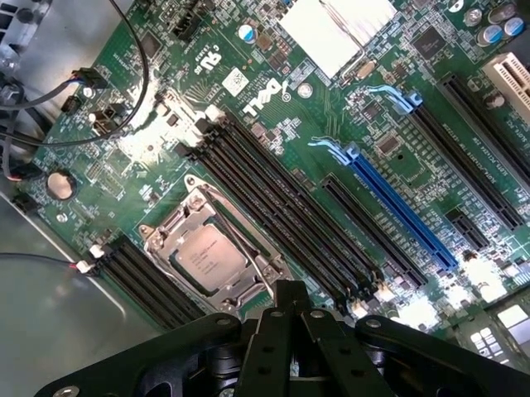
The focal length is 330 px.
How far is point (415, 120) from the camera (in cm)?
17.2
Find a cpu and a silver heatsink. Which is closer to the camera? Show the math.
Cpu: at (208, 255), depth ≈ 22.7 cm
Silver heatsink: at (344, 29), depth ≈ 16.8 cm
Compare the depths: 16.8 < 22.7
Closer to the camera: silver heatsink
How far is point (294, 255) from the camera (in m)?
0.218
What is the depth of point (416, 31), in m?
0.168
